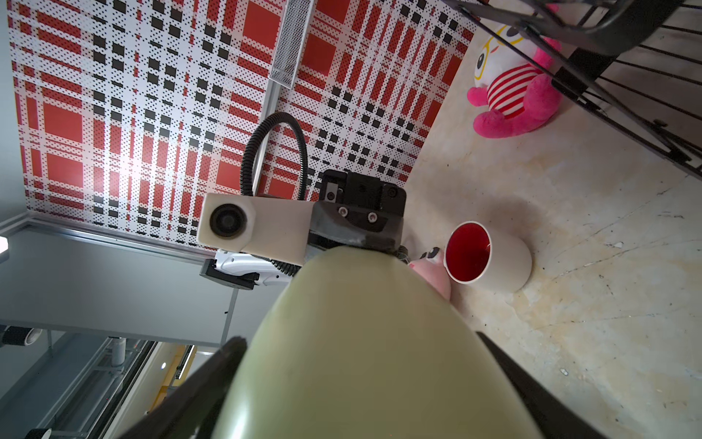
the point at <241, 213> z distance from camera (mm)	170
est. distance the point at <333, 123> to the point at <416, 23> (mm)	317
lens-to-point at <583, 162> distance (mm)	311
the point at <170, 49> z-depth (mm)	567
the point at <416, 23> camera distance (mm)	637
